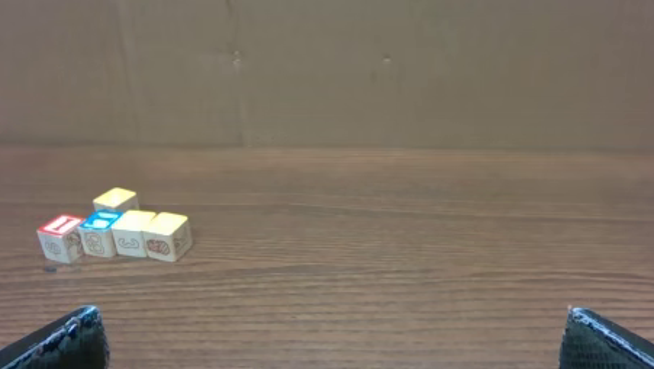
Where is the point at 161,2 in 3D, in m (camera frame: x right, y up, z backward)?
(-0.204, 0.225, -0.570)

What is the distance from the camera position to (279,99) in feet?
2.016

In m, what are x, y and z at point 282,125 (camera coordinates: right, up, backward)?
(-0.060, 0.080, -0.632)

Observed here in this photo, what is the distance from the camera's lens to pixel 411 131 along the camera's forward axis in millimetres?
619

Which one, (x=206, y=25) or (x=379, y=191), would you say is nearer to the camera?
(x=379, y=191)

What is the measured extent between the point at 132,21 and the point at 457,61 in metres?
0.410

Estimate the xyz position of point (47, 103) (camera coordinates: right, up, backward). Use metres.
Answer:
(-0.392, 0.113, -0.653)

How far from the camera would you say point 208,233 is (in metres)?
0.465

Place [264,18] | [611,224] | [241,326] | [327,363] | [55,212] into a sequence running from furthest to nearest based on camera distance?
[264,18], [55,212], [611,224], [241,326], [327,363]

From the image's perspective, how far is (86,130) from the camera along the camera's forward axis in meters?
0.666

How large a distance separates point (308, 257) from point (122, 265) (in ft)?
0.544

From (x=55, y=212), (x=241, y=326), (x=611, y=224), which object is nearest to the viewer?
(x=241, y=326)

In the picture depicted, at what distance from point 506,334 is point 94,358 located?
30.9cm

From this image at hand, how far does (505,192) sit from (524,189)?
0.079 feet

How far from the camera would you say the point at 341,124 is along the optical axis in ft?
2.044

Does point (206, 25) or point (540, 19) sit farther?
point (206, 25)

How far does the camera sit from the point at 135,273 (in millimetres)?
411

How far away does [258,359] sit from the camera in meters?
0.326

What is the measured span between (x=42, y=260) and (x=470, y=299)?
0.377m

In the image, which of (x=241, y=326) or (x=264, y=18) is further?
(x=264, y=18)

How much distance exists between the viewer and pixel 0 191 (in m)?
0.556

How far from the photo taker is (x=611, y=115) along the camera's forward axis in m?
0.587

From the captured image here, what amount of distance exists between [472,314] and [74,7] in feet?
1.909
